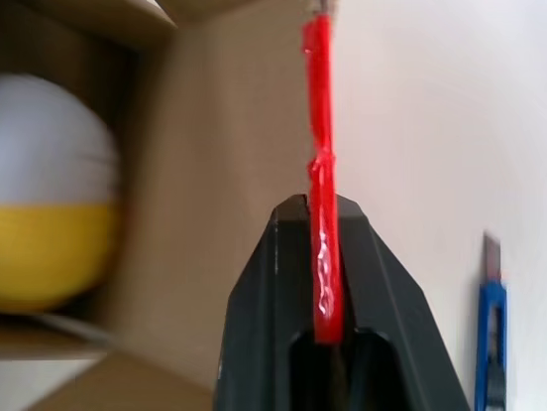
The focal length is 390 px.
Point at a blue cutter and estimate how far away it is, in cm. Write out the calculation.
Position in the image: (492, 307)
Edge pixels: (478, 323), (507, 323)
Span in the image = 507 - 478 = 29 px
True span ≈ 1.4 cm
Distance from the camera = focal length · true span / span in the image = 390 · 1.4 / 29 = 18.8 cm
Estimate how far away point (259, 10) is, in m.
0.15
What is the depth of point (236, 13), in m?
0.16
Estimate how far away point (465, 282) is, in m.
0.20
